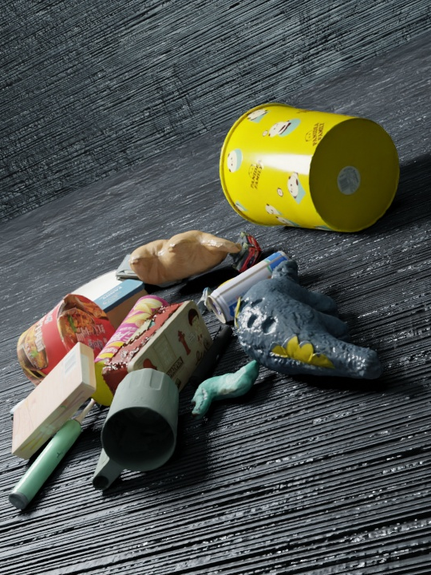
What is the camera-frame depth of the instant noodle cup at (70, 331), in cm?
114.9
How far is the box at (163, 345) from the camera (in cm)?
99.5
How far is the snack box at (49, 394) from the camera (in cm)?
99.7
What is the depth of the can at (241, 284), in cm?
111.8
